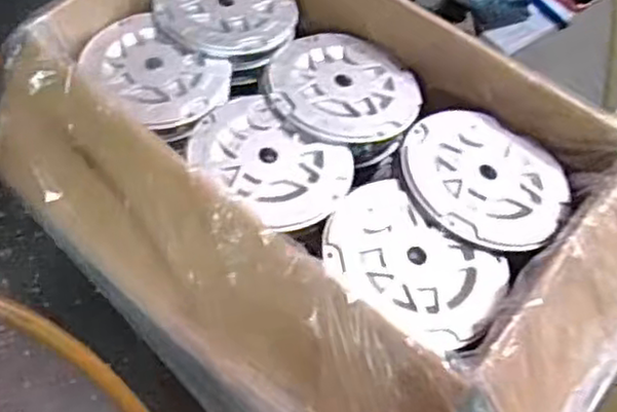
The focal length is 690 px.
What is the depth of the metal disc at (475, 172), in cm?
57.2
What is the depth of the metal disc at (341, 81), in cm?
62.6
